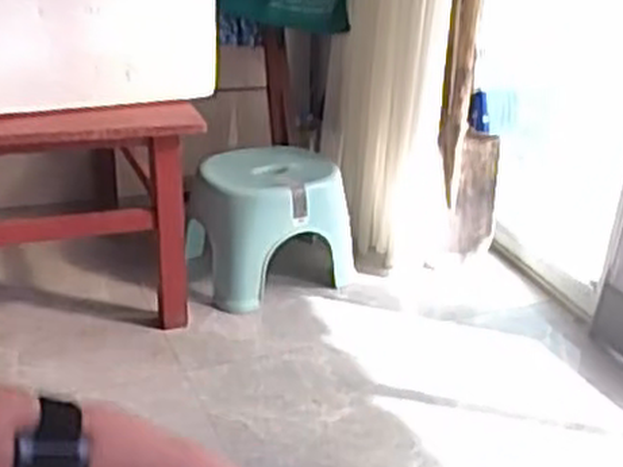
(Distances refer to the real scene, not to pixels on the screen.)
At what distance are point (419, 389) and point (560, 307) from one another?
0.443 metres

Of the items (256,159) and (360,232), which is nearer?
(256,159)

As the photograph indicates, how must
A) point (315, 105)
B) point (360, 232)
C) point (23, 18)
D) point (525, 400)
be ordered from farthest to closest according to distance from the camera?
point (315, 105), point (360, 232), point (525, 400), point (23, 18)

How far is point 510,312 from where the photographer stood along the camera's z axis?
1890 mm

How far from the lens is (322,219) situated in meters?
1.787

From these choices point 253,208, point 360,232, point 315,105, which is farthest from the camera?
point 315,105

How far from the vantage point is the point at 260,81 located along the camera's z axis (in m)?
2.124

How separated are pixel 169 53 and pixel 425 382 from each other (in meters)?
0.717

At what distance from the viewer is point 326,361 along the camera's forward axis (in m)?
1.631

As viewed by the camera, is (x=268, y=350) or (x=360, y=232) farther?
(x=360, y=232)

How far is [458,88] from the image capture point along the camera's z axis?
6.453 feet

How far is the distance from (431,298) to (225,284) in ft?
1.555

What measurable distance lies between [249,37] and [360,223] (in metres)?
0.494

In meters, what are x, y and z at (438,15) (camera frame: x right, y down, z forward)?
(0.280, -0.475, 1.989)

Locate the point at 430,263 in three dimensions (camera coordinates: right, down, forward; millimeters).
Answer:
(267, 68, 2000)

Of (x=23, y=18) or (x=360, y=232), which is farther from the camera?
(x=360, y=232)

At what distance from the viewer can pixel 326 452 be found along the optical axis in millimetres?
1409

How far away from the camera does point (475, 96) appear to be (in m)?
2.006

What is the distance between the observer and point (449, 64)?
1965mm

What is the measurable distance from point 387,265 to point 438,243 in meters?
0.126

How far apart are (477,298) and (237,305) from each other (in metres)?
0.530

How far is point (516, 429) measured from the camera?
1486mm

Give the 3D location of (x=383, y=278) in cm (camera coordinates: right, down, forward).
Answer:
(15.8, 9.9, 196.5)
